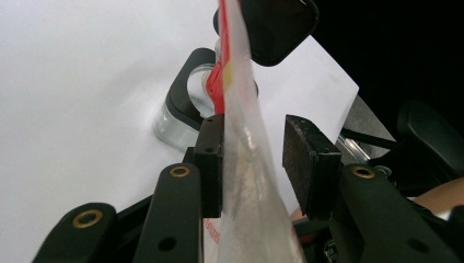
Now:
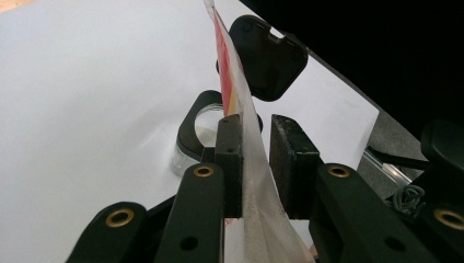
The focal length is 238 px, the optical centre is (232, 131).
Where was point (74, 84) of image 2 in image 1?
[34, 26]
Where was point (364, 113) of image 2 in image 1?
[346, 88]
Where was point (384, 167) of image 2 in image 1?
[346, 142]
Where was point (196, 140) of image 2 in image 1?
[189, 103]
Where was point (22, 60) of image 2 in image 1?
out of view
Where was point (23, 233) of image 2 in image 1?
out of view
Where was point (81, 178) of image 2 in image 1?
[49, 138]
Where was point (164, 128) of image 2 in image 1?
[146, 88]
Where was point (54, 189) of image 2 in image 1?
[14, 150]
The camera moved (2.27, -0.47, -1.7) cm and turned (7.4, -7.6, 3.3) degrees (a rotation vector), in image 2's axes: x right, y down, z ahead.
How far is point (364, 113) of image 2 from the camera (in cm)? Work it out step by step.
Same point in image 1: (346, 88)
Lens distortion: small
Corrected for the turn = (346, 88) rotated by (-7.4, 7.6, -3.3) degrees = (383, 109)
Shift in x = 383 - 364 = 19 px
Pixels from centre = 383 - 232 = 151 px
Depth = (focal length * move right - pixels from centre * move ahead) / shift = (238 * 2.27 - 151 * (-1.7)) / 19 = (540.26 - (-256.7)) / 19 = 796.96 / 19 = 41.9 cm
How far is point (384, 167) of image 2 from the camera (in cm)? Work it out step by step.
Same point in image 1: (346, 142)
Lens distortion: small
Corrected for the turn = (346, 142) rotated by (-7.4, 7.6, -3.3) degrees = (391, 167)
Shift in x = 391 - 384 = 7 px, too small to triangulate
Depth by eye ≈ 130.5 cm
